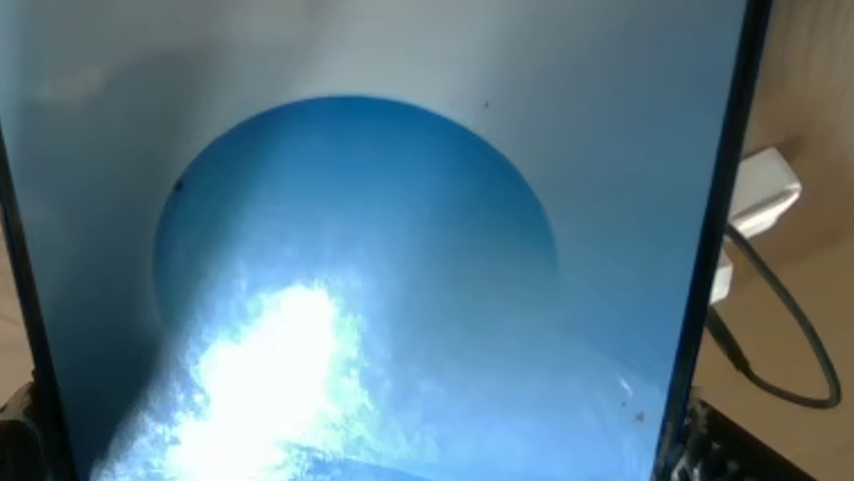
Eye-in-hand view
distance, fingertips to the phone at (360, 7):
2.2 inches
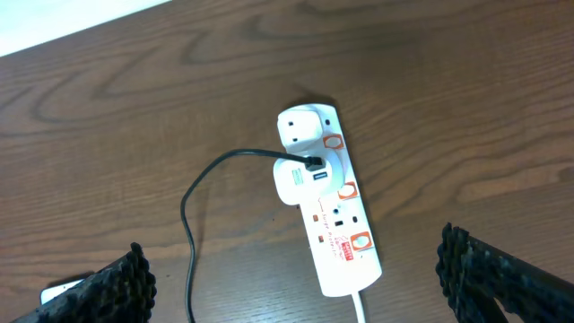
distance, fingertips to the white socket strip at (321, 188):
7.6 inches
